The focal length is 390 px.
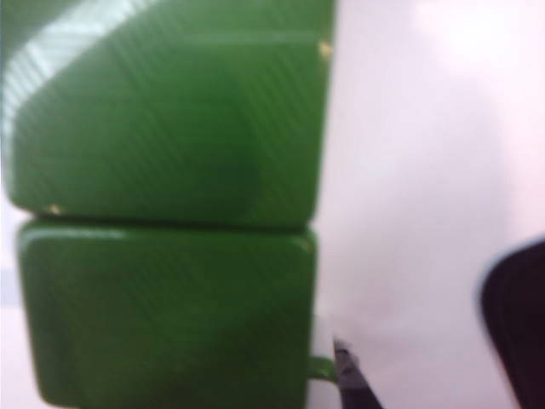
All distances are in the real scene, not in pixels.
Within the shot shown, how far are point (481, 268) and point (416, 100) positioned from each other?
0.045m

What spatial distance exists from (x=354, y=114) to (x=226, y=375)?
2.37 inches

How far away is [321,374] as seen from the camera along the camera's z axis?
3.34 inches

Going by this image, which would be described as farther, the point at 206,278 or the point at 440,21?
the point at 440,21

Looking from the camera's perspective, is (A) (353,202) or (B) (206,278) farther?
(A) (353,202)

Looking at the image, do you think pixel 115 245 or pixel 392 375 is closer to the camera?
pixel 115 245

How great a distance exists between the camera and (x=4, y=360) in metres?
0.111

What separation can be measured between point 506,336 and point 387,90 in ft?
0.224

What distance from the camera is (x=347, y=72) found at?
0.281ft

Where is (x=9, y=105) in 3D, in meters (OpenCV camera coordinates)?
(-0.031, -0.012, 0.045)

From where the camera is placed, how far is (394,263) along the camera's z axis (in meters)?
0.097

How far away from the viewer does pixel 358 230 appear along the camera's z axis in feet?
0.313

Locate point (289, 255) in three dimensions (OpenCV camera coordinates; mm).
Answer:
(1, 7, 52)

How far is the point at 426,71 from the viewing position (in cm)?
8.5

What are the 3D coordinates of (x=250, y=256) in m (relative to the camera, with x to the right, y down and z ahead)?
(-0.004, 0.007, 0.051)

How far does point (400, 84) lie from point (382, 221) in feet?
0.105

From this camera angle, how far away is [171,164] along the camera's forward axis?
47mm

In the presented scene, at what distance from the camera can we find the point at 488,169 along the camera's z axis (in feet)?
0.295

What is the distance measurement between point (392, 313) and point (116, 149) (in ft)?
0.267

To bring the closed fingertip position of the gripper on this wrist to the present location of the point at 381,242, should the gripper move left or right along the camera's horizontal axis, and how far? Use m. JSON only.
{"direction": "right", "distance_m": 0.034}

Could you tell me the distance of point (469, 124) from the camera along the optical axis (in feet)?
0.287

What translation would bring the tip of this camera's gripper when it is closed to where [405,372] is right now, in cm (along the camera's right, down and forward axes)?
(4.4, 0.8, 1.1)

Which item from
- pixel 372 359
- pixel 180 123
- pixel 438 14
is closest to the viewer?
pixel 180 123

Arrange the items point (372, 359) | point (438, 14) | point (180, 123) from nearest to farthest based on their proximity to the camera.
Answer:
point (180, 123) → point (438, 14) → point (372, 359)

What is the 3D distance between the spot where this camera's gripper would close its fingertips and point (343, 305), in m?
0.029
